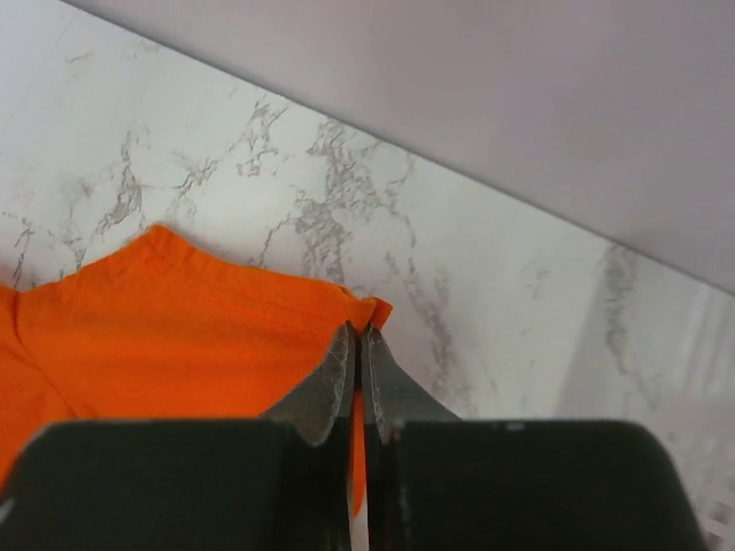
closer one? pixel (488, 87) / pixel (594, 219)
Pixel (488, 87) is nearer.
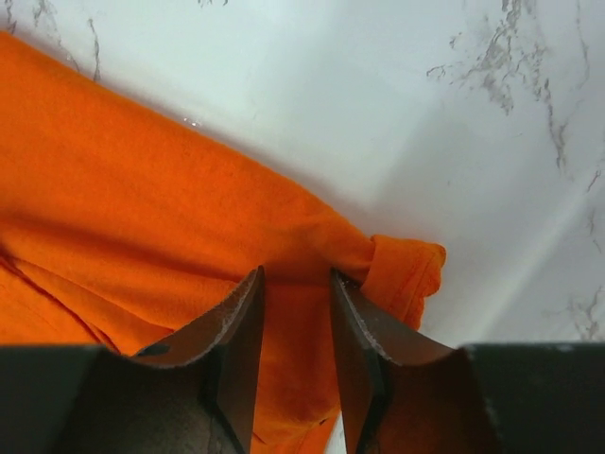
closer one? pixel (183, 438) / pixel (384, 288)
Pixel (183, 438) is nearer.
